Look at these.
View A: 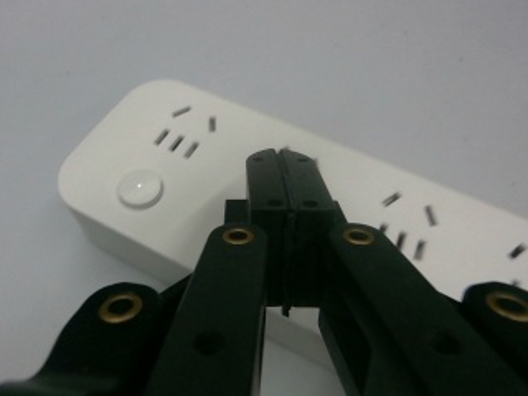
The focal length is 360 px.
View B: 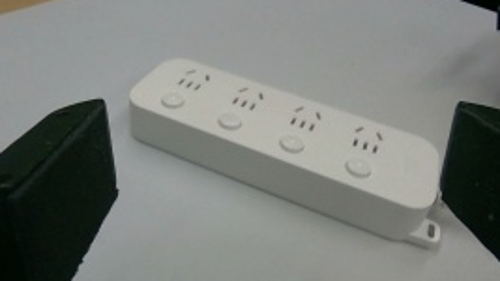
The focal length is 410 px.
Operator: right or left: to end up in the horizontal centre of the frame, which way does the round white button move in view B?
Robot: left
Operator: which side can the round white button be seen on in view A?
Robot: left
